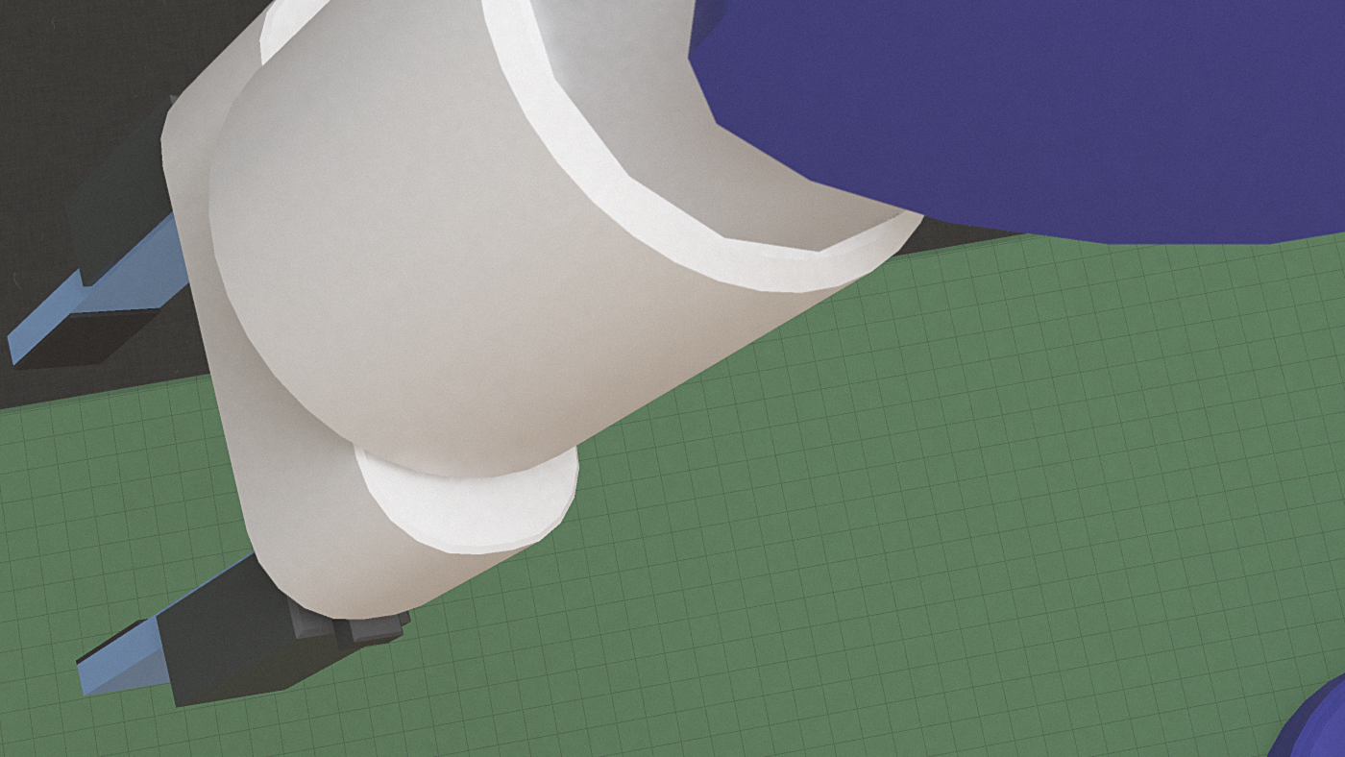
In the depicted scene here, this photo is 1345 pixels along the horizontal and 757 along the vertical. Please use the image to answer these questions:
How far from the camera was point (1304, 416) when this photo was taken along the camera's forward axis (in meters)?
0.764

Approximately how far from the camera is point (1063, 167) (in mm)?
264

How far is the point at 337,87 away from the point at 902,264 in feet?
1.514

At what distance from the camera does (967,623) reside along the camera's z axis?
745 mm

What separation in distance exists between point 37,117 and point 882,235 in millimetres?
1432

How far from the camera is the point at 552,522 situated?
36.9cm

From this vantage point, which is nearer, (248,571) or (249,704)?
(248,571)

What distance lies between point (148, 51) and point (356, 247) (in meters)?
1.407

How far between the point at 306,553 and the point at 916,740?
1.288 feet

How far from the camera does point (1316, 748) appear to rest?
0.705 metres

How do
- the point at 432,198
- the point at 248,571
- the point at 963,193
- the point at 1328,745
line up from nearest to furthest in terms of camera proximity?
the point at 963,193 → the point at 432,198 → the point at 248,571 → the point at 1328,745

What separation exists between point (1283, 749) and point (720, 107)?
507 millimetres

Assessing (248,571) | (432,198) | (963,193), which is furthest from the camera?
(248,571)

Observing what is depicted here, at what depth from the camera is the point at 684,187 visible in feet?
0.959

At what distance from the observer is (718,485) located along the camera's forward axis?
751mm

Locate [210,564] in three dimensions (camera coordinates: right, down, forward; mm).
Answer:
(-133, 53, 739)

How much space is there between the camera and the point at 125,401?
74.9cm

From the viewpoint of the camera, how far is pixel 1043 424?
2.492 feet

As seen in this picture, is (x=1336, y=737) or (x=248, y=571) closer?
(x=248, y=571)

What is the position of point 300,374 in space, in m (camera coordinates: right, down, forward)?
(-0.050, -0.001, 0.344)

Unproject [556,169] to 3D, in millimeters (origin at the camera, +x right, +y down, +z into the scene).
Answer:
(-13, -24, 293)
